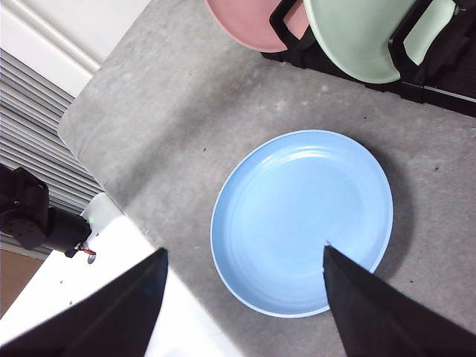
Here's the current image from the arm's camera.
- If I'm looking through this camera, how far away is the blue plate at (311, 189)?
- In this image, the depth of the blue plate at (311, 189) is roughly 36.6 centimetres.
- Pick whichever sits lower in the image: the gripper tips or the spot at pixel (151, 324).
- In the image, the spot at pixel (151, 324) appears lower than the gripper tips.
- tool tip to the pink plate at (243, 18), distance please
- Measured at the fingertips, my distance to the pink plate at (243, 18) is 39.3 centimetres.
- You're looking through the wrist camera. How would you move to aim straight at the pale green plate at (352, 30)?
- You point straight at the pale green plate at (352, 30) after moving 10.3 centimetres right and 8.7 centimetres up.
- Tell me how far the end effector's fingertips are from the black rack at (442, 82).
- The Euclidean distance from the gripper fingertips to the black rack is 31.2 centimetres.
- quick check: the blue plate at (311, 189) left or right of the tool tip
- The lateral correction needed for the blue plate at (311, 189) is to the right.
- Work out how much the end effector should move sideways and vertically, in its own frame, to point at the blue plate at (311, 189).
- To center the blue plate at (311, 189) on the tool axis, the gripper moves 7.3 centimetres right and 7.2 centimetres down.
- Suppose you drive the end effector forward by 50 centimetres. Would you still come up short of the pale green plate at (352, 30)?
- No
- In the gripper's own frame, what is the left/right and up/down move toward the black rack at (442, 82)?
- In the gripper's own frame, pointing the fingers straight at the black rack at (442, 82) calls for a shift of 19.6 centimetres right and 4.0 centimetres up.
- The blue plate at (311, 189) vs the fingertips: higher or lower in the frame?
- In the frame, the blue plate at (311, 189) appears higher than the fingertips.
